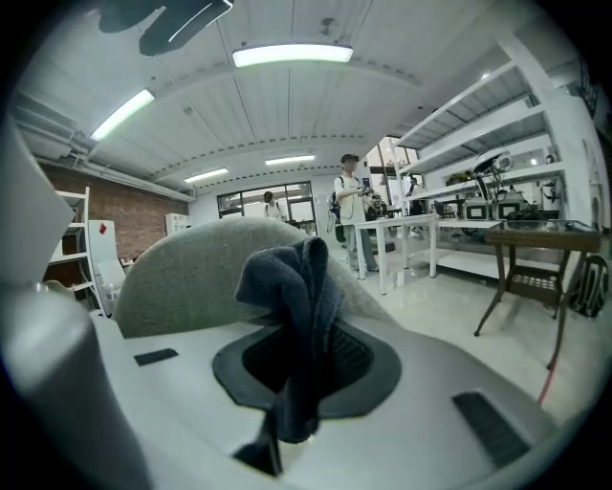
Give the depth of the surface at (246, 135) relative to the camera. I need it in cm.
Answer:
247 cm
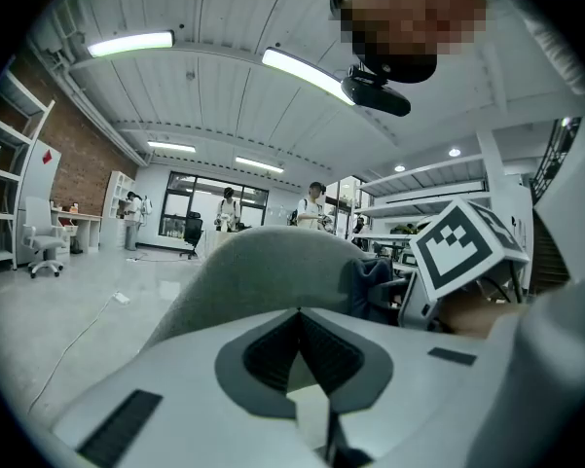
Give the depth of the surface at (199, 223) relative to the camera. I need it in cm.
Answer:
381 cm
